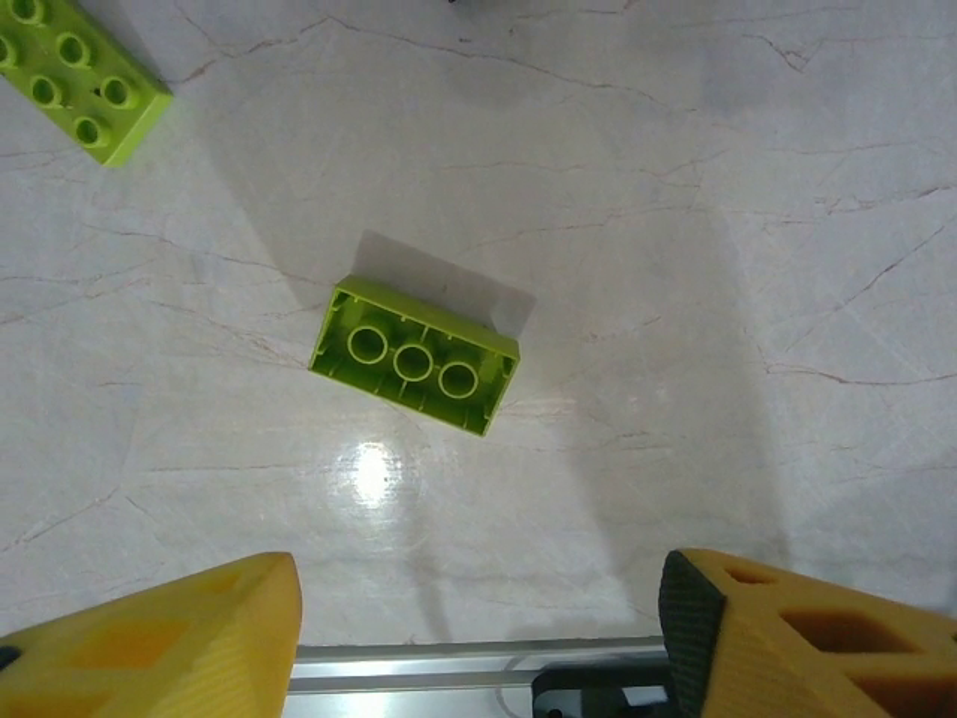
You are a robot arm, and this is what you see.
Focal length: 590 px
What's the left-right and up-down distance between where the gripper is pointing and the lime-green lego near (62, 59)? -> The move is 0.124m to the left and 0.077m up.
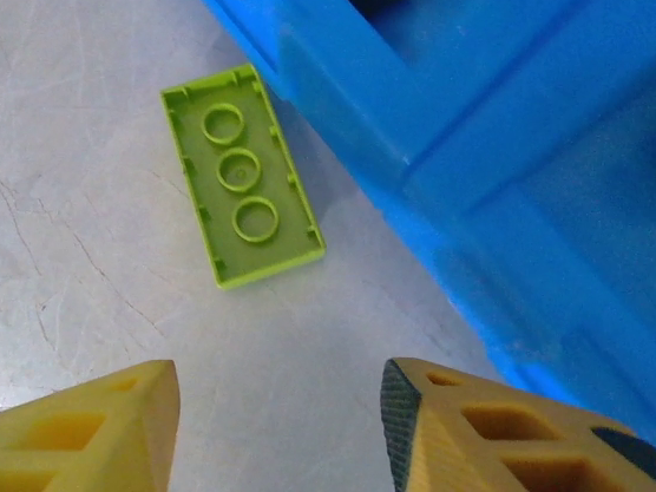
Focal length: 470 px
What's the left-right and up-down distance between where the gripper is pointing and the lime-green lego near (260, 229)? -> The move is 0.006m to the left and 0.009m up.
